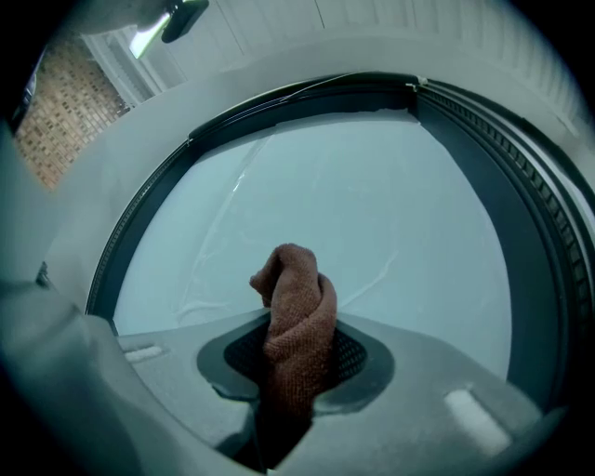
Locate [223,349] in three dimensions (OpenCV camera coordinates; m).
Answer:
(-0.033, 0.050, 0.048)

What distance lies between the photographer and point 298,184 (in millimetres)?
196

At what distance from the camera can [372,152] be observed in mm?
193

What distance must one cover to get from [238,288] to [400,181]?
0.233 m

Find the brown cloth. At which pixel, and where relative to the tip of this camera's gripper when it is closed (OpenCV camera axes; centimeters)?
(295, 307), offset (0.5, -1.3, -3.2)

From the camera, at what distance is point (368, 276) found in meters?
0.110

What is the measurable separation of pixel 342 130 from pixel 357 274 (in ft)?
1.011

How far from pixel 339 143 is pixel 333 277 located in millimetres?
243

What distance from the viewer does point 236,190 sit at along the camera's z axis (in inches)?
9.51

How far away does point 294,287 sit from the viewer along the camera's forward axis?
0.079 meters

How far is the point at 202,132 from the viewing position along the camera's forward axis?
433mm

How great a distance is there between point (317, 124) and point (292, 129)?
71 mm

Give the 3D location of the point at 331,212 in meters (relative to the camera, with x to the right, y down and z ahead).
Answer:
(0.037, -0.028, 0.155)

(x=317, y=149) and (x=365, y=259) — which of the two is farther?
(x=317, y=149)

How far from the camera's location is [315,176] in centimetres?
19.6

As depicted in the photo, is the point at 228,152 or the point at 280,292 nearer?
the point at 280,292

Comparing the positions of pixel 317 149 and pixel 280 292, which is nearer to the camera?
pixel 280 292

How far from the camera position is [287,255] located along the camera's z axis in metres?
0.092
